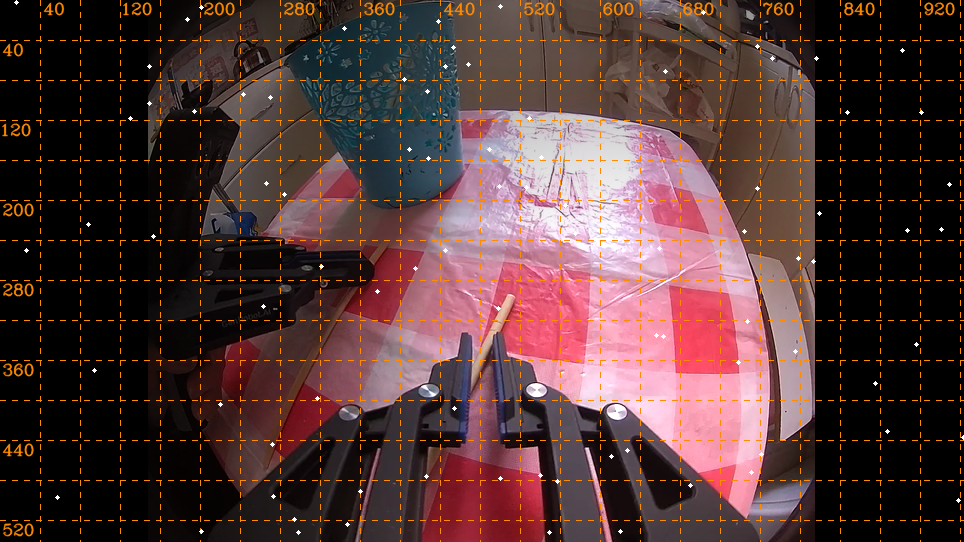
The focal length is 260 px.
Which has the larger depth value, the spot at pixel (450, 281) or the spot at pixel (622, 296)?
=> the spot at pixel (450, 281)
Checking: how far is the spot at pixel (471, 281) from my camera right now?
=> 156 millimetres
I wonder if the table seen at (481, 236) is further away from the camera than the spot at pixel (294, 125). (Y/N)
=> N
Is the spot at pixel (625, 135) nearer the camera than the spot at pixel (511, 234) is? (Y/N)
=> N
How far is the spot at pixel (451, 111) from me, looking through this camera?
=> 165 millimetres
